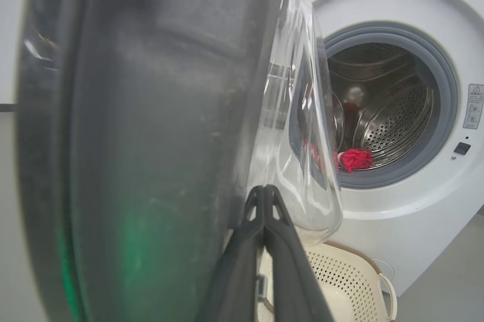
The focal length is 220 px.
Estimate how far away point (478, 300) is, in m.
0.63
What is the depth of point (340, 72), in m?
0.69
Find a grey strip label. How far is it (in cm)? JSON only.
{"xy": [476, 99], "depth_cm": 36.6}
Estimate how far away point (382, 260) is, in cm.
55.2
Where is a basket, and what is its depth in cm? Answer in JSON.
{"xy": [350, 277], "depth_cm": 57.6}
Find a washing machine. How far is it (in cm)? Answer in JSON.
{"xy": [438, 63], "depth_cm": 36.1}
